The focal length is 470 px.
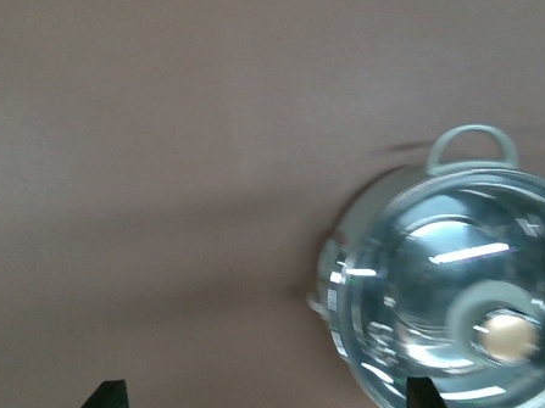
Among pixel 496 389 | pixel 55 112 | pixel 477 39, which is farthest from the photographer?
pixel 55 112

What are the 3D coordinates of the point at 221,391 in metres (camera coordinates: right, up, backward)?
(-0.059, -0.219, -0.547)

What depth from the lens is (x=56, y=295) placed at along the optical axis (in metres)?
0.548

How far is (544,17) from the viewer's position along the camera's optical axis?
0.477 metres

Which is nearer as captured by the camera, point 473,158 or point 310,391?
point 473,158

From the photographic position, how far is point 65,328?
0.552 meters

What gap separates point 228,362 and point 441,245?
0.273 meters

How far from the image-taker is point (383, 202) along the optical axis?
1.413 feet

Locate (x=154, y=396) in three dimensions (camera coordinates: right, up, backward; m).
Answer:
(-0.138, -0.226, -0.554)

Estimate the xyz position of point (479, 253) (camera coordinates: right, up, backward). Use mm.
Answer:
(217, -52, -480)

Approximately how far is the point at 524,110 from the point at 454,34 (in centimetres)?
11.0

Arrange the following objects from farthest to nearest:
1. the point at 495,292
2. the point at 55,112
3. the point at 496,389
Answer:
the point at 55,112
the point at 496,389
the point at 495,292

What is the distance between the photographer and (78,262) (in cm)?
54.2

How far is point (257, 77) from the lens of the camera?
505mm

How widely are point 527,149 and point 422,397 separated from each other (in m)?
0.446

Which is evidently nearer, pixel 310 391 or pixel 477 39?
pixel 477 39

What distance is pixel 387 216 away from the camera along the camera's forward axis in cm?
40.9

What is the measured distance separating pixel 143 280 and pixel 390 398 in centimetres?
29.4

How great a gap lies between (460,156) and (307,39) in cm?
20.5

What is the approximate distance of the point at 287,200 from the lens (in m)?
0.517

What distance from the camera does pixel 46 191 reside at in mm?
536

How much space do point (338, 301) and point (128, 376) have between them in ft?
0.945

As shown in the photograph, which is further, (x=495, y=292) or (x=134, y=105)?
(x=134, y=105)
